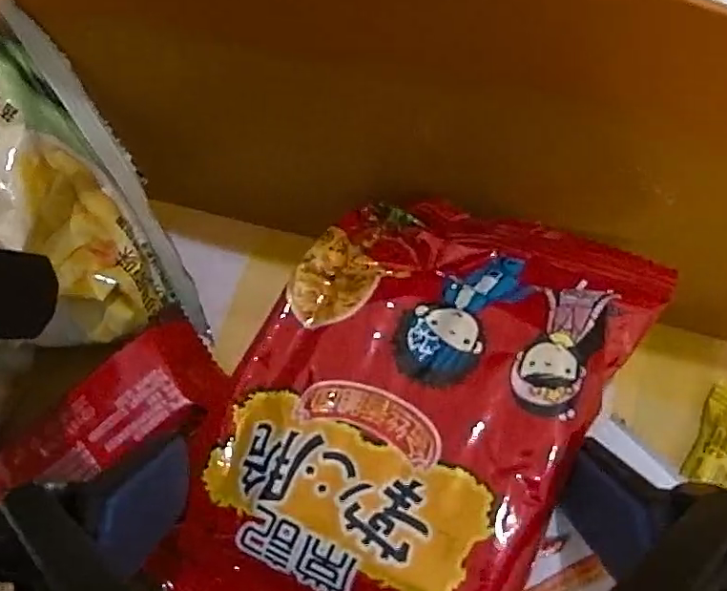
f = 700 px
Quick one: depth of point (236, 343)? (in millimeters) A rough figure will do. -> 200 millimetres
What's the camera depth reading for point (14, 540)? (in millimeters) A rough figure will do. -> 77 millimetres
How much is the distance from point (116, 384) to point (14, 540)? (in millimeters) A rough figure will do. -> 95 millimetres
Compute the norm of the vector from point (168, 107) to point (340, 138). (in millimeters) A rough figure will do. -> 45 millimetres
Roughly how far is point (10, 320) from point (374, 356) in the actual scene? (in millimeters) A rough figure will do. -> 76 millimetres
